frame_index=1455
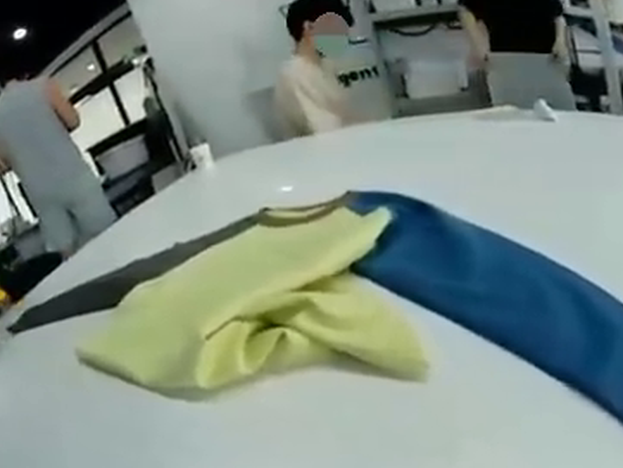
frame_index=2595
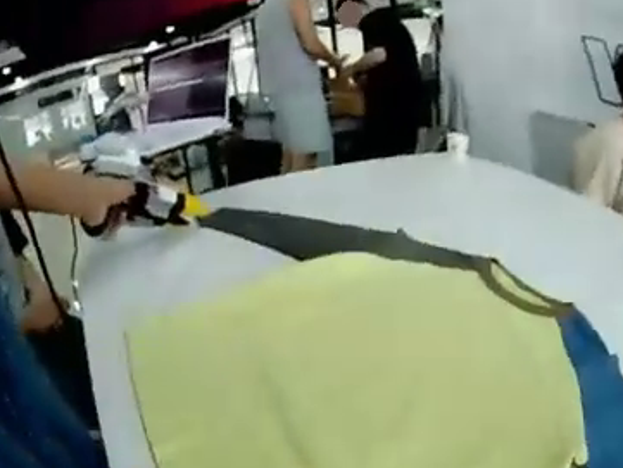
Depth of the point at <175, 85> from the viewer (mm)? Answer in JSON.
{"estimate_mm": 936}
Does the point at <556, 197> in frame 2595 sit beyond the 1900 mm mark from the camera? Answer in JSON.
{"estimate": false}
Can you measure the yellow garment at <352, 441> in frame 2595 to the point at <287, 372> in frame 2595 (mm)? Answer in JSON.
{"estimate_mm": 83}
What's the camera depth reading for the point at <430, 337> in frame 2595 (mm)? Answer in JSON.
{"estimate_mm": 317}
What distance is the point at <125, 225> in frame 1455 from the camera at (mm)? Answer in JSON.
{"estimate_mm": 824}
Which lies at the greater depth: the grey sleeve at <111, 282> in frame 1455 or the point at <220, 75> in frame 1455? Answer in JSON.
{"estimate": "point at <220, 75> in frame 1455"}
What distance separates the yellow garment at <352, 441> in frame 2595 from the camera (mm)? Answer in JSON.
{"estimate_mm": 219}
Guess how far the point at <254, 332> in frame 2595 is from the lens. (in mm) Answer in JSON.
{"estimate_mm": 330}
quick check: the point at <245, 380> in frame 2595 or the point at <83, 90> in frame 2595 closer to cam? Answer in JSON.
{"estimate": "point at <245, 380> in frame 2595"}
